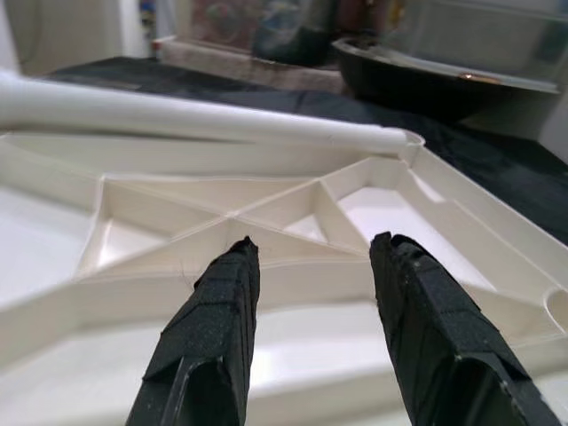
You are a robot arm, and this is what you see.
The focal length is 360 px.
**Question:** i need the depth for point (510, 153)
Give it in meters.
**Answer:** 0.522 meters.

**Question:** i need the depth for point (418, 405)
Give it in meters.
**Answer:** 0.072 meters.

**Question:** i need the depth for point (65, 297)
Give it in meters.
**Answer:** 0.154 meters.

